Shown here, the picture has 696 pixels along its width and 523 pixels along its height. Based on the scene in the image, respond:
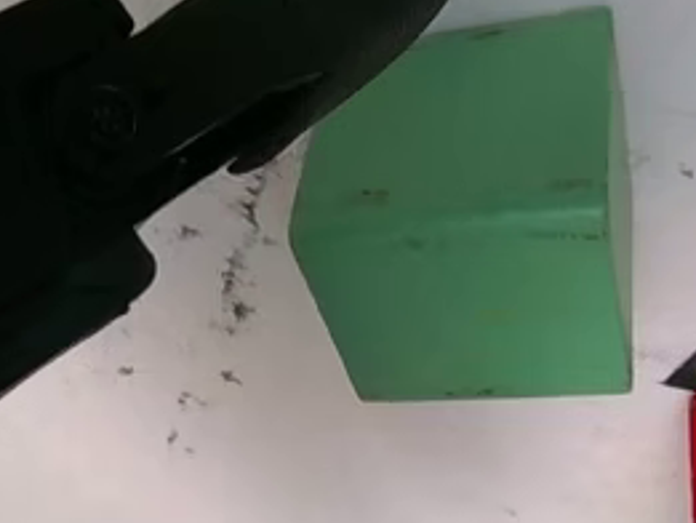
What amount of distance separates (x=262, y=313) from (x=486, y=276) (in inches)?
4.10

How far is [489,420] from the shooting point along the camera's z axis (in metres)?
0.281

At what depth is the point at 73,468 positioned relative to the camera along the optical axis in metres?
0.339

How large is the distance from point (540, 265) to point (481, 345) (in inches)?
0.88

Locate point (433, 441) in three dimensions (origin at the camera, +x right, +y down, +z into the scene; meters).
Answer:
(0.024, 0.051, 0.294)

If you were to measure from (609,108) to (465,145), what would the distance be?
0.072 ft

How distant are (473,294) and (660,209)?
63 mm

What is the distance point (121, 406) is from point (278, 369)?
57 mm

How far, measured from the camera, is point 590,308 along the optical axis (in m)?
0.169

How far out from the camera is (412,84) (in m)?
0.183

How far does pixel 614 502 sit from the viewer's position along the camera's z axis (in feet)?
0.998

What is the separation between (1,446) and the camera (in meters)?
0.335

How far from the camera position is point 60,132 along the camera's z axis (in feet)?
0.287

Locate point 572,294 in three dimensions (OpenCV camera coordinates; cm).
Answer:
(3.4, 0.6, 16.8)

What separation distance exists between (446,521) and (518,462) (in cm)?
4.3

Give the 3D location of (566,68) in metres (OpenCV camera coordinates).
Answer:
(0.034, -0.030, 0.176)

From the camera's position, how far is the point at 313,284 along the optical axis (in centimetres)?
17.4

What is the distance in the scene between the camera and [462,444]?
0.292 m
